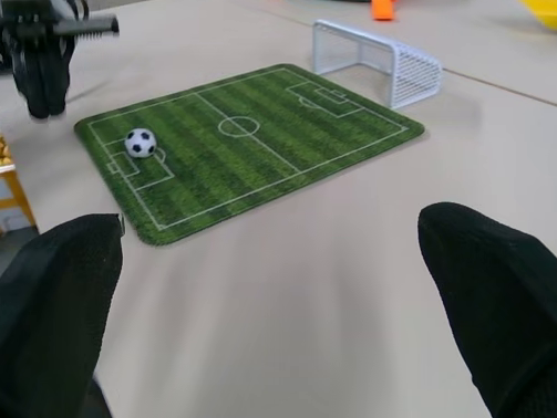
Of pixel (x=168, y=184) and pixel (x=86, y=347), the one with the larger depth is pixel (x=168, y=184).
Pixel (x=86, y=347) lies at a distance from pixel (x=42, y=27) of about 11.7 in.
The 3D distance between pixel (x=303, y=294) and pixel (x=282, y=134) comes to 6.4 in.
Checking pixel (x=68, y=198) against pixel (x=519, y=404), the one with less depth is pixel (x=519, y=404).
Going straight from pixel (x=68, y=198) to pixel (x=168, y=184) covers 2.7 in.
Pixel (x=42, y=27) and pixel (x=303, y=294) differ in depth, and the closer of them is pixel (x=303, y=294).
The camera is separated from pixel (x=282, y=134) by 13.6 in.
